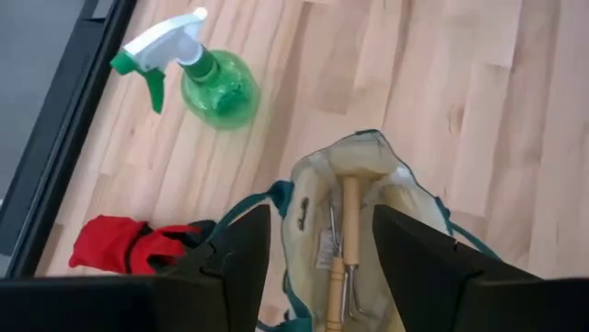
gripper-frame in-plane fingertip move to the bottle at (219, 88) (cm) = left by 9.5 and up by 2.7
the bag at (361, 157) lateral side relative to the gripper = right
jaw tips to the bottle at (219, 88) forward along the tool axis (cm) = 23.7
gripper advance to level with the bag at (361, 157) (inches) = 5.4
